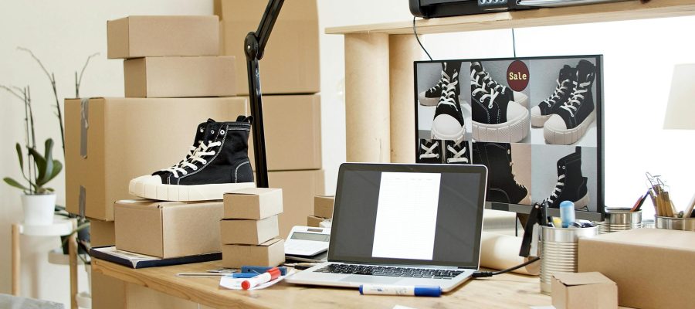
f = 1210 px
* **3D distance between the black high-top sneaker @ (204, 167) and the pen @ (399, 290):** 62cm
* **the cardboard box @ (130, 144) size along longest axis:** 48cm
* **the pen @ (399, 290) real-world length:** 15cm
* **straight-line distance the computer monitor @ (517, 127) to the laptop @ (403, 226):** 31cm
* **the laptop keyboard @ (388, 270) real-world length:** 28cm
* **straight-line distance the cardboard box @ (130, 144) to the laptop keyboard @ (388, 270):** 93cm
